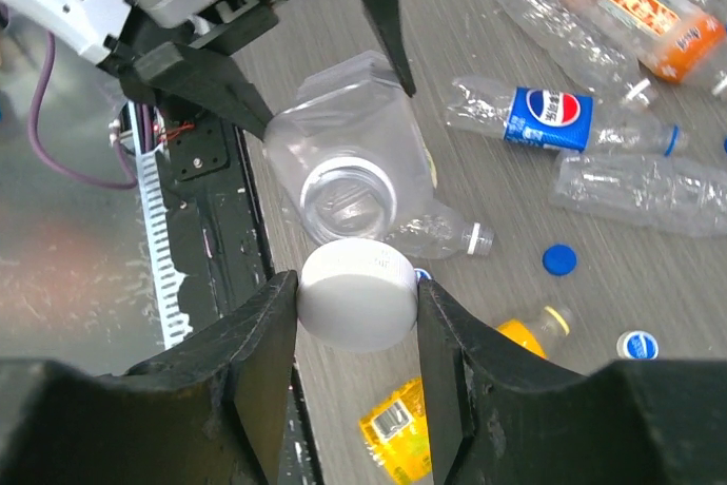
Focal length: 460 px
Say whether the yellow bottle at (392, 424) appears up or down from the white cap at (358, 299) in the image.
Down.
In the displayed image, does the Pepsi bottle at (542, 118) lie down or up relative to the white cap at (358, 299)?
Up.
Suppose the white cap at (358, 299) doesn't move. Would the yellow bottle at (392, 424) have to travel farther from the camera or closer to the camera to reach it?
Closer.
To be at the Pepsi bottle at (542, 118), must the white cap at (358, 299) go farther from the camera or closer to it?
Farther.
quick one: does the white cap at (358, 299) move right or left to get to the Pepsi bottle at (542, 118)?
Right.
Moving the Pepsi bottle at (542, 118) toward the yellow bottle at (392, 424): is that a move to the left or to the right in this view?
Left.
